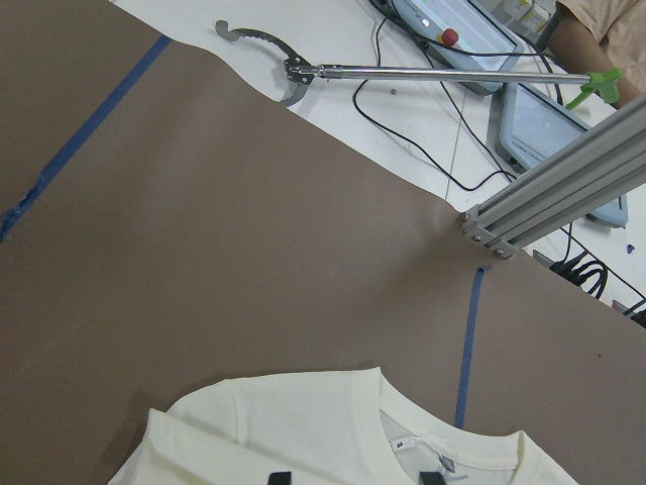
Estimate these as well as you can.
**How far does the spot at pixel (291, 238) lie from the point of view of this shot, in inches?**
16.7 in.

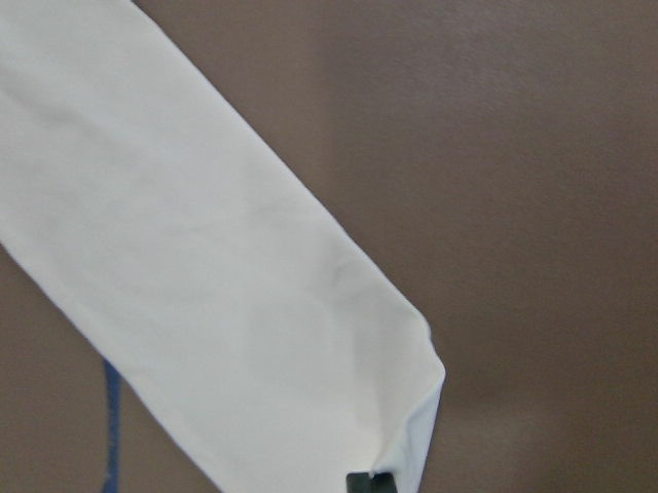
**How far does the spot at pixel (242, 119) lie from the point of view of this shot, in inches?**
8.9 in.

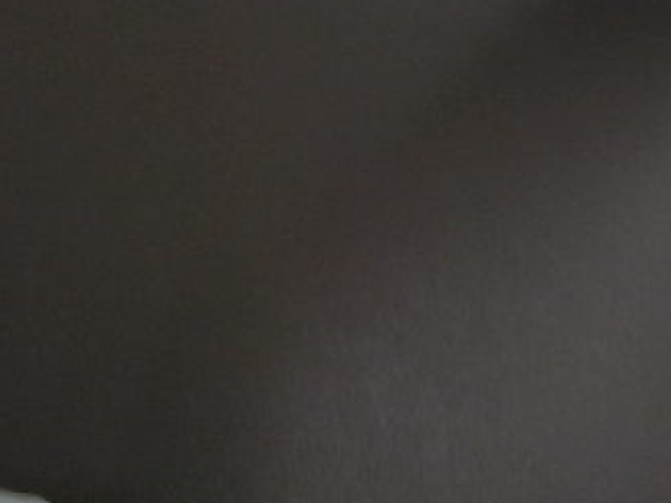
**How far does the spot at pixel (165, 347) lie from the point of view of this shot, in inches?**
8.3 in.

